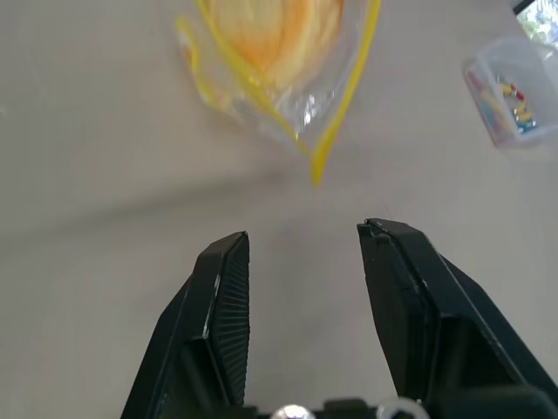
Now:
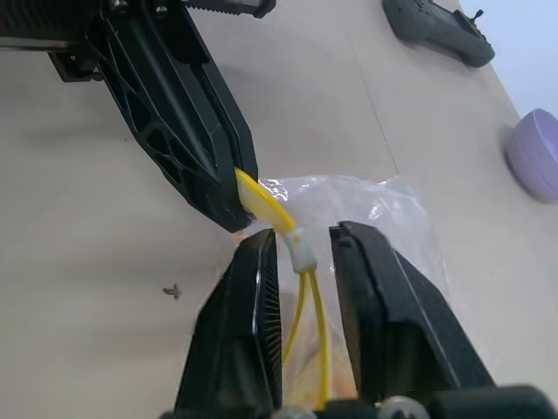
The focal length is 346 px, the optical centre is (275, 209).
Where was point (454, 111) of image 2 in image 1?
out of view
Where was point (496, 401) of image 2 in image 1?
on the gripper
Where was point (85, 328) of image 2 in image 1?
out of view
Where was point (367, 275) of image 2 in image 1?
on the gripper
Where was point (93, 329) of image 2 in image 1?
out of view
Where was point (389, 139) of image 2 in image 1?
out of view
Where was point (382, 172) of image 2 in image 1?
out of view
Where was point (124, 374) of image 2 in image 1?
out of view
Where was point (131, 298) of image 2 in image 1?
out of view
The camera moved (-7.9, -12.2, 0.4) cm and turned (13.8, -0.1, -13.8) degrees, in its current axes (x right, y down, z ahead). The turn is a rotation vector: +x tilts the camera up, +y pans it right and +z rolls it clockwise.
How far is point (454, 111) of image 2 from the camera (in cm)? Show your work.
Match in image 1: out of view, so can't triangulate
Estimated depth ≈ 41.1 cm
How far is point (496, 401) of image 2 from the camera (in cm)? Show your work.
Match in image 1: it moves with the camera, so can't triangulate
Estimated depth ≈ 4.6 cm
